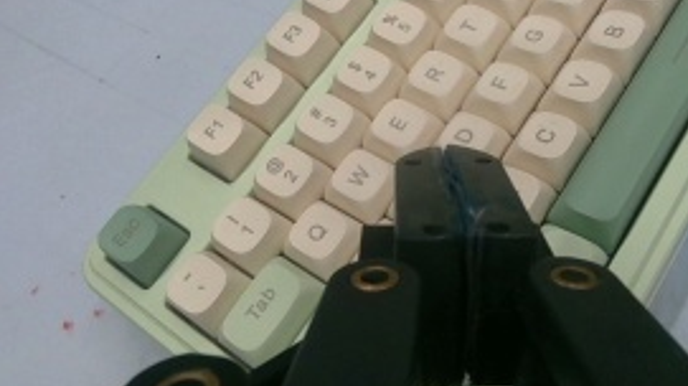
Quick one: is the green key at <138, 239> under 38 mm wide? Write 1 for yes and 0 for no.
1
